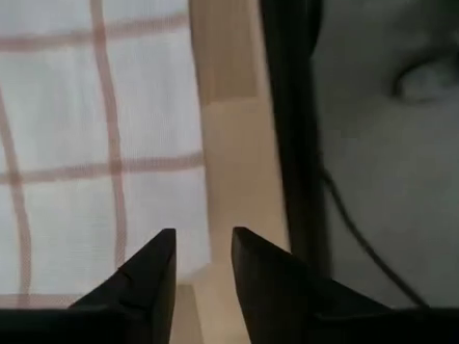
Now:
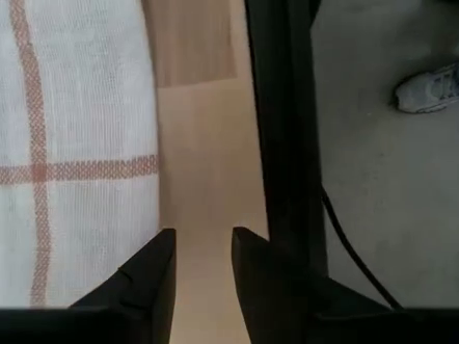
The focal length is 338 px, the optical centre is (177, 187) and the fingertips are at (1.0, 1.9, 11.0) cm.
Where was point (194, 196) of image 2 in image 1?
[230, 187]
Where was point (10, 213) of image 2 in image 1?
[95, 200]
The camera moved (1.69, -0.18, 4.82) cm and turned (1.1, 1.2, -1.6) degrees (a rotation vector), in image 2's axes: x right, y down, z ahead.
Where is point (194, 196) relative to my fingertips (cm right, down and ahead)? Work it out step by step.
Same point in image 1: (230, 187)
Lens distortion: small
Without the rotation = (230, 187) rotated by (-1.1, -1.2, 1.6) degrees = (223, 195)
Parallax in x = 223 − 194 = 29 px
Pixels from centre = 223 − 177 = 46 px
Depth = (focal length × move right − pixels from centre × move ahead) / parallax = (338 × 1.69 − 46 × 4.82) / 29 = (571.22 − 221.72) / 29 = 349.5 / 29 = 12.1 cm
Right of the camera = (x − centre x) × depth / focal length = (194 − 177) × 12.1 / 338 = 0.6 cm
Down from the camera = (y − centre y) × depth / focal length = (196 − 187) × 12.1 / 338 = 0.3 cm
From the fingertips = (right, down, depth) − fingertips = (0.6, 0.3, 12.1) − (1.0, 1.9, 11.0) = (-0.4, -1.6, 1.1) cm
Would the fingertips close on that exact spot? no
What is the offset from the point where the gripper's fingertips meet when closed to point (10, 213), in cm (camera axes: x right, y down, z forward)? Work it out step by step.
Same point in image 1: (95, 200)
Lens distortion: small
Without the rotation = (95, 200) rotated by (-1.1, -1.2, 1.6) degrees = (87, 204)
Parallax in x = 87 − 10 = 77 px
Pixels from centre = 87 − 177 = -90 px
Depth = (focal length × move right − pixels from centre × move ahead) / parallax = (338 × 1.69 − (-90) × 4.82) / 77 = (571.22 − (-433.8)) / 77 = 1005.02 / 77 = 13.1 cm
Right of the camera = (x − centre x) × depth / focal length = (10 − 177) × 13.1 / 338 = -6.5 cm
Down from the camera = (y − centre y) × depth / focal length = (213 − 187) × 13.1 / 338 = 1.0 cm
From the fingertips = (right, down, depth) − fingertips = (-6.5, 1.0, 13.1) − (1.0, 1.9, 11.0) = (-7.5, -0.9, 2.1) cm
Would the fingertips close on that exact spot? no
